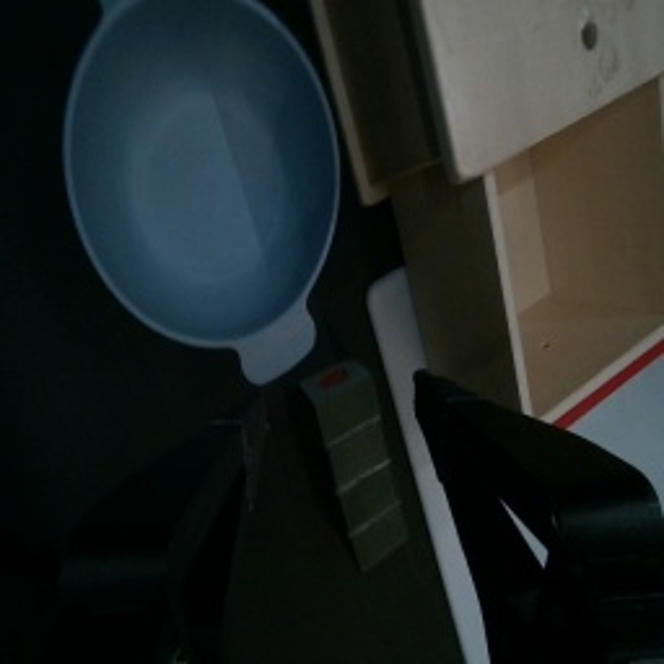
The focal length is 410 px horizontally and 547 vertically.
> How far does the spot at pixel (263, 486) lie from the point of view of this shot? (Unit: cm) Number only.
25.4
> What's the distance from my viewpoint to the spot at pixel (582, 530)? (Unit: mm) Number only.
71
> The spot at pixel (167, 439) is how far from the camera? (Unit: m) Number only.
0.233
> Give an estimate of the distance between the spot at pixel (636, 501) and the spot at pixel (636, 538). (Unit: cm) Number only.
0.5
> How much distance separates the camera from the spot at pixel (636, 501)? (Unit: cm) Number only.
7.3
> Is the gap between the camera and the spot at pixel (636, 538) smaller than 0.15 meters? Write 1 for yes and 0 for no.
1
